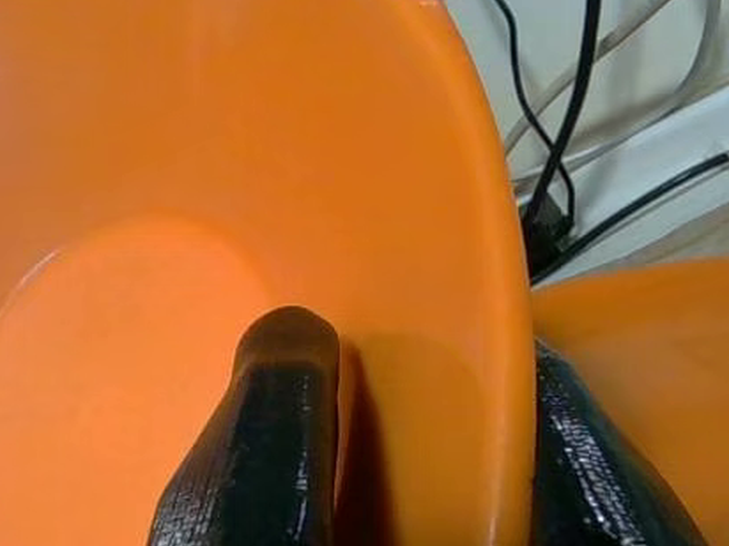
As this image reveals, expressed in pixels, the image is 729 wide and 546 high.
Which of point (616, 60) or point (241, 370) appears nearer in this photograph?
point (241, 370)

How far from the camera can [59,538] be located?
134mm

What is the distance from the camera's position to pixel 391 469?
0.078 meters

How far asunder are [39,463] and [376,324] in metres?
0.089

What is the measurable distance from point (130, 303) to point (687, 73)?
387 millimetres

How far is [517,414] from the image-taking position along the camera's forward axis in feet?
0.215

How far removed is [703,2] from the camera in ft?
1.311

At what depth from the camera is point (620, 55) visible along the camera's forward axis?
0.430m

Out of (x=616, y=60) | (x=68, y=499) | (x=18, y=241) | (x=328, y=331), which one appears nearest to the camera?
(x=328, y=331)

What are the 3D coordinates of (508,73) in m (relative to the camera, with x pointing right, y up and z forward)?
(0.092, 0.127, 0.461)

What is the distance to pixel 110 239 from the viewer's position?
151 millimetres

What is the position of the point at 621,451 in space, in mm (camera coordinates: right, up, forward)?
(23, -16, 65)

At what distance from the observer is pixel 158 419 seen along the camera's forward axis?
13.0 centimetres

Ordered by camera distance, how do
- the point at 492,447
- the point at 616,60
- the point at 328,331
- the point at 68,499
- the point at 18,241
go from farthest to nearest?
the point at 616,60, the point at 18,241, the point at 68,499, the point at 328,331, the point at 492,447

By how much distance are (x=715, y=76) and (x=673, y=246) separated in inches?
4.92

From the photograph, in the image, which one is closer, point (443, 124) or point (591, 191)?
point (443, 124)

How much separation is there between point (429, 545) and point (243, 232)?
76mm

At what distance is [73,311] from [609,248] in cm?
33.6

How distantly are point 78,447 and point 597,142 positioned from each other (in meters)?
0.402

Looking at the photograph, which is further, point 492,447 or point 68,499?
point 68,499

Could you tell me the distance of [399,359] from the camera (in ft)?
0.277

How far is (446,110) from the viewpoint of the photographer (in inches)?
3.04

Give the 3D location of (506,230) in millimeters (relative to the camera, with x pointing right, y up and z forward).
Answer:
(14, 4, 71)
